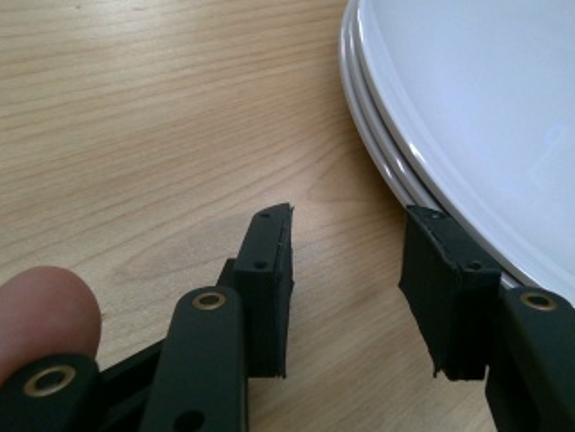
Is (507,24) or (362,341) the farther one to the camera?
(507,24)

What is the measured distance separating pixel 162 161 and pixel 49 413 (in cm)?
8.7

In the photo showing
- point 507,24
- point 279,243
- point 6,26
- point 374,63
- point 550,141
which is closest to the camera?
point 279,243

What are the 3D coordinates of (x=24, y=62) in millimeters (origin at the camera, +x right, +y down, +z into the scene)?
(-81, -48, 126)

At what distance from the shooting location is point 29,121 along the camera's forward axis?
0.384 ft

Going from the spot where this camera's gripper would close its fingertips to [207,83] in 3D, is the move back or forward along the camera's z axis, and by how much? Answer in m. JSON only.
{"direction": "forward", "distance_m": 0.026}

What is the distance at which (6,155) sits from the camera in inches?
4.37

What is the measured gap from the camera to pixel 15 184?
10.8 centimetres

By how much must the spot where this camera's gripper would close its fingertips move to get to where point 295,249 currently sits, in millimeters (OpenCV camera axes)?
(-15, 2, 5)

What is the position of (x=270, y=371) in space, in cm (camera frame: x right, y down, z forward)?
(-0.3, 2.8, 7.0)

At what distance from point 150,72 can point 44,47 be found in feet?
0.107

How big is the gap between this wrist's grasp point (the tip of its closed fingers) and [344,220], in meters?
0.014

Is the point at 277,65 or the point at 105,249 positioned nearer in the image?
the point at 105,249

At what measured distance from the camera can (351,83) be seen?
0.117 m

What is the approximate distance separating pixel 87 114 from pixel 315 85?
79 millimetres

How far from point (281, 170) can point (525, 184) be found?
9.2 centimetres

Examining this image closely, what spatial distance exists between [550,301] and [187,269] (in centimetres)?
8.4

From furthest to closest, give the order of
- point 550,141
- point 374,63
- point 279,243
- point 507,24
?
point 507,24 > point 550,141 > point 374,63 > point 279,243

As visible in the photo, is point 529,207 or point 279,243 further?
point 529,207

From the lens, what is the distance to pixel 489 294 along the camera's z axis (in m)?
0.068

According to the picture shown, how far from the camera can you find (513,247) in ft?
0.300

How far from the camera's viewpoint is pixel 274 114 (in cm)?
13.9

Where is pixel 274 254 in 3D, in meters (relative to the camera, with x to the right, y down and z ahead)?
(-0.002, 0.007, 0.070)

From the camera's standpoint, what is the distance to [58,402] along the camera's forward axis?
4.4cm

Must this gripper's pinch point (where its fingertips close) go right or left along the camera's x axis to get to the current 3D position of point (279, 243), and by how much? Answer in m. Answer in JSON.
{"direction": "left", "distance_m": 0.019}

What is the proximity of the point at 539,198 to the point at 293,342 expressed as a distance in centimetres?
10.5

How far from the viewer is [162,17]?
148 mm
